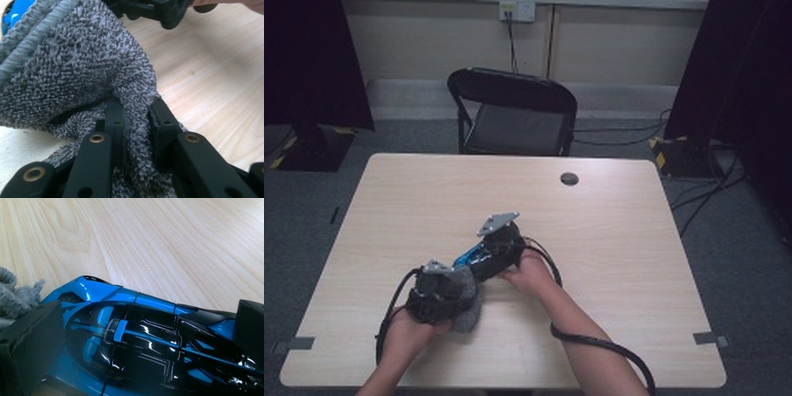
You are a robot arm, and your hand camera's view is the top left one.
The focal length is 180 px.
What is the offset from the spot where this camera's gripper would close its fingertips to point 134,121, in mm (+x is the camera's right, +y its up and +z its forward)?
(1, -3, -28)

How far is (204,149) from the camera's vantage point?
65mm

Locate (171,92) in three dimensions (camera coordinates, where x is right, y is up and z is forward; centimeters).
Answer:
(3.5, 0.5, 16.1)

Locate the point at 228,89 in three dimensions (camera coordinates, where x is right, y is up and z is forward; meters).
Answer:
(0.095, 0.009, 0.185)

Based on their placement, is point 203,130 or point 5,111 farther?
point 203,130

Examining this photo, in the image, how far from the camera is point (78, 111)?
0.306ft

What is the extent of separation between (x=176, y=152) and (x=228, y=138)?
0.116m

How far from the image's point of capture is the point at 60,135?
9.1cm

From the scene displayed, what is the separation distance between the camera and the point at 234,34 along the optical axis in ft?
0.716

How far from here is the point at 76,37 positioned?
0.070 meters

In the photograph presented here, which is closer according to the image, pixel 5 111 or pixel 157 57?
pixel 5 111

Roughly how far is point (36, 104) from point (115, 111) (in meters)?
0.036

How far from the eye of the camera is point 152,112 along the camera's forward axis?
8.5 cm

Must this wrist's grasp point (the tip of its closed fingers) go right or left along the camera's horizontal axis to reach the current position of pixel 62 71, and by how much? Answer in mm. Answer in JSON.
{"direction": "left", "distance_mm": 28}

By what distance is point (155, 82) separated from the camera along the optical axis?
0.312 feet

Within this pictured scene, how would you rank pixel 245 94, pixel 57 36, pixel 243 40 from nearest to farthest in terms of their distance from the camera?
pixel 57 36
pixel 245 94
pixel 243 40

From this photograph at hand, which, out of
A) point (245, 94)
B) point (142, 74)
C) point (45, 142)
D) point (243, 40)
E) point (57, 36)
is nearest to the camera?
point (57, 36)

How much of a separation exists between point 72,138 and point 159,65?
0.341ft

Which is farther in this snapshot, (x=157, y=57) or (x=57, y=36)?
(x=157, y=57)

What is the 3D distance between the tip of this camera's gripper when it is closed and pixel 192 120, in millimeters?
69

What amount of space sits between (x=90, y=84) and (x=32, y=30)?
0.031 meters

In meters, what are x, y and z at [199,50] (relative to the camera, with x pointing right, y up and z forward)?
(0.068, 0.049, 0.190)

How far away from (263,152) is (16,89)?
203 mm

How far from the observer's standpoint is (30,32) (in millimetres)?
67

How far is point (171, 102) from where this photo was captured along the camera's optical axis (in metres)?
0.157

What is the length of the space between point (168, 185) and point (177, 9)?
0.081 meters

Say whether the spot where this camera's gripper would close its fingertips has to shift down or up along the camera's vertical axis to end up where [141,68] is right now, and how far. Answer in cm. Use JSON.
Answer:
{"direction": "up", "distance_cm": 2.3}
